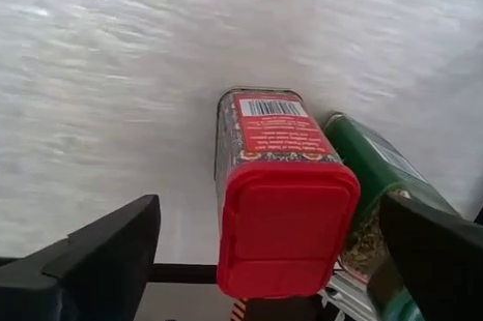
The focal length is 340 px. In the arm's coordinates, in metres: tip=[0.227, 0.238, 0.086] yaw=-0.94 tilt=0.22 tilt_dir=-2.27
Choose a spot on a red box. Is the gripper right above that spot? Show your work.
Red box: pixel (281, 202)
Where the gripper would land: (274, 208)
Offset right in the image ≈ 0.002 m
Offset up in the image ≈ 0.006 m
Image right, in the arm's axes = (cos(yaw), sin(yaw)) = (cos(-0.94), sin(-0.94)) = (0.590, -0.808)
Image up, in the arm's axes = (-sin(yaw), cos(yaw)) = (0.808, 0.590)
Move = offset right · image right + offset up · image up = 0.002 · (0.590, -0.808) + 0.006 · (0.808, 0.590) = (0.006, 0.002) m
Target = tip + move = (0.227, 0.238) + (0.006, 0.002) = (0.233, 0.240) m
Length of the move = √(0.006² + 0.002²) = 0.006 m
Lined up (within 0.02 m)? 0.006 < 0.02, so yes
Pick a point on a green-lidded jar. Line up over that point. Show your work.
Green-lidded jar: pixel (377, 197)
Where the gripper would land: (274, 208)
Offset right in the image ≈ 0.037 m
Offset up in the image ≈ -0.001 m
Image right, in the arm's axes = (cos(yaw), sin(yaw)) = (cos(-0.94), sin(-0.94)) = (0.590, -0.808)
Image up, in the arm's axes = (-sin(yaw), cos(yaw)) = (0.808, 0.590)
Move = offset right · image right + offset up · image up = 0.037 · (0.590, -0.808) + (-0.001) · (0.808, 0.590) = (0.021, -0.030) m
Target = tip + move = (0.227, 0.238) + (0.021, -0.030) = (0.248, 0.208) m
Length of the move = √(0.021² + (-0.030)²) = 0.037 m
Lined up before the move (within 0.02 m)? 0.037 ≥ 0.02, so no
